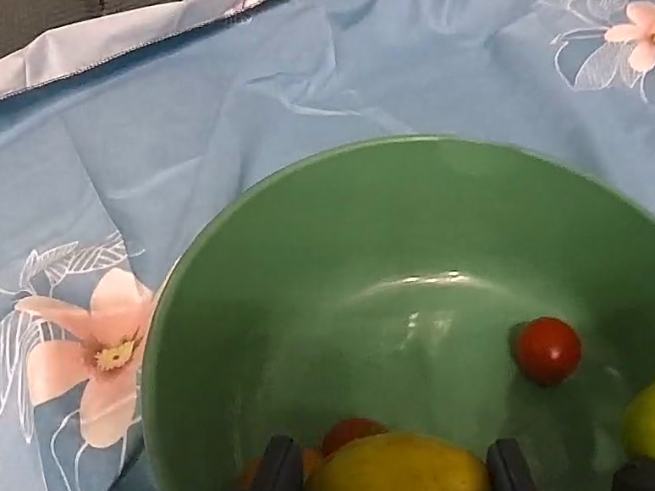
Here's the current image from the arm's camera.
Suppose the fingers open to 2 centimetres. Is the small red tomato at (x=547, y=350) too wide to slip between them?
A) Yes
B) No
A)
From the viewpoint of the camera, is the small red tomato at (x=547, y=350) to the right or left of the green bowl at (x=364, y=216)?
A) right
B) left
A)
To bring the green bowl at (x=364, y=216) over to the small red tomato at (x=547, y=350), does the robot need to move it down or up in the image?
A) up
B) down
B)
